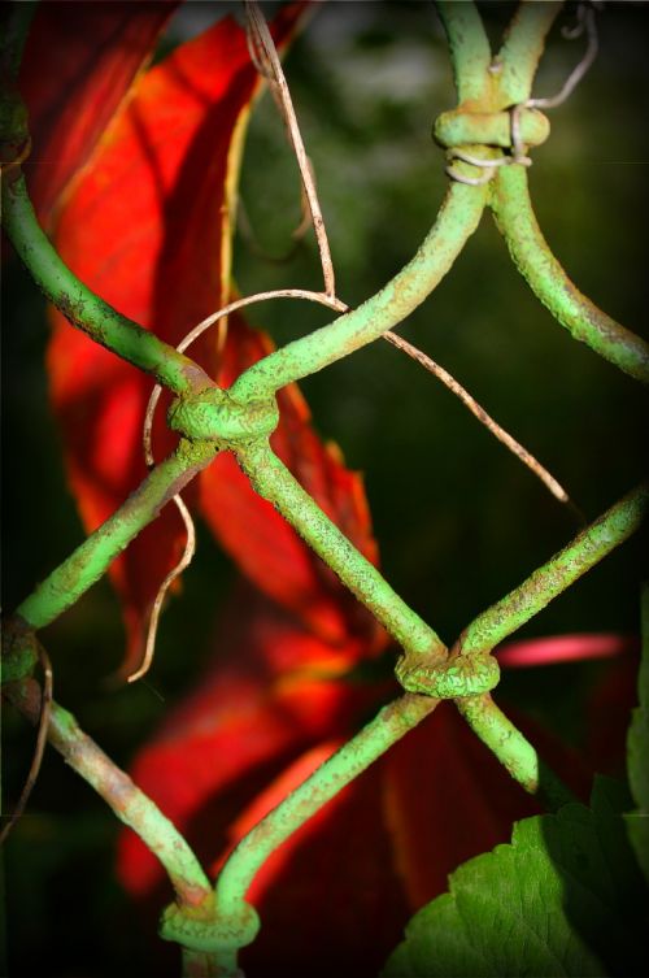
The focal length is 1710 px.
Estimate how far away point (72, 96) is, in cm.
22.5
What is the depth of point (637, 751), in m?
0.19
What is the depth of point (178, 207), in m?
0.23
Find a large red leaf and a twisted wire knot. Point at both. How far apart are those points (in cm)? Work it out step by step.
Large red leaf: at (147, 274), depth ≈ 23.7 cm
Twisted wire knot: at (448, 676), depth ≈ 19.5 cm
Difference across the image ≈ 6.4 cm
Depth difference = 23.7 - 19.5 = 4.2 cm
Total distance = √(difference across the image² + depth difference²) = √(6.4² + 4.2²) = 7.7 cm
